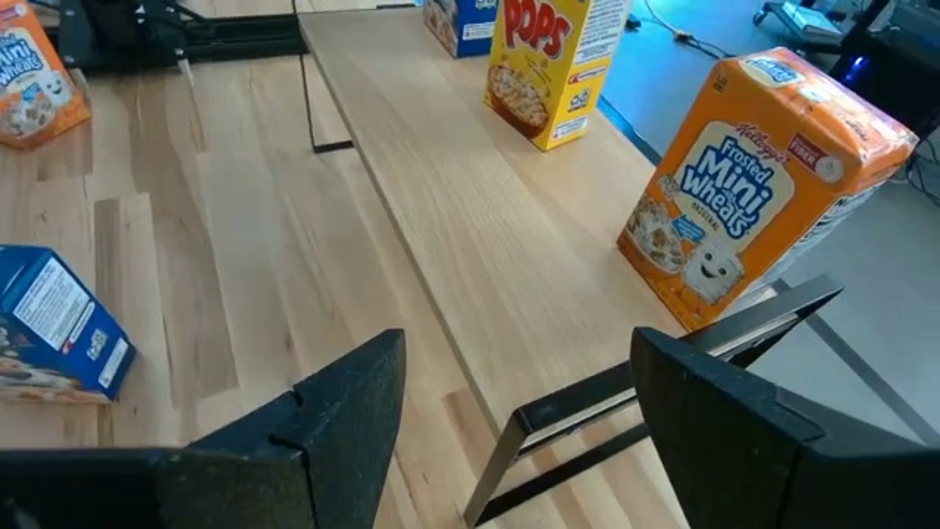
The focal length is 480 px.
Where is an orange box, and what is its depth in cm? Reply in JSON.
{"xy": [785, 152], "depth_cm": 18.7}
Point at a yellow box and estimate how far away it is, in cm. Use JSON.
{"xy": [555, 36], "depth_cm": 28.3}
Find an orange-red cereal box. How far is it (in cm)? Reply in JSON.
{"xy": [44, 109], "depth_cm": 45.6}
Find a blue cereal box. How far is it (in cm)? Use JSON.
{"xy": [66, 350], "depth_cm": 27.7}
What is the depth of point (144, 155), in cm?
47.9
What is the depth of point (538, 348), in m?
0.237
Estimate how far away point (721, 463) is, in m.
0.072
